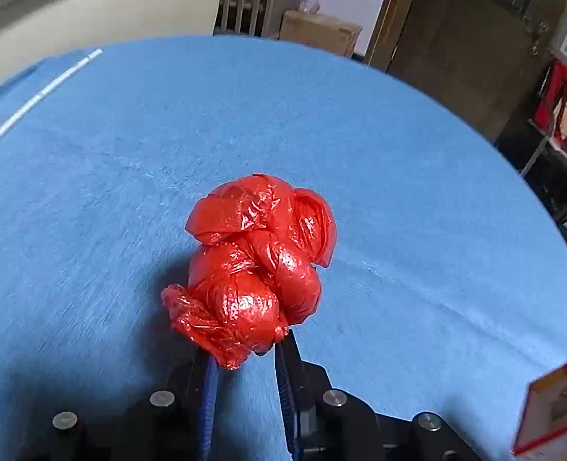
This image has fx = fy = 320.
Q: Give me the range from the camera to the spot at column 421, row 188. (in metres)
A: 0.311
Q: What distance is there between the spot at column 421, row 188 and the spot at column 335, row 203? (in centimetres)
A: 11.6
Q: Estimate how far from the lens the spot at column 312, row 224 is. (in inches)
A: 4.5
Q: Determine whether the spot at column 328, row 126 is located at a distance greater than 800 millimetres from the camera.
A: no
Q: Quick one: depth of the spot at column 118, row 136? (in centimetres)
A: 26.3
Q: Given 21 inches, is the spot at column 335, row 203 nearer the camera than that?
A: yes
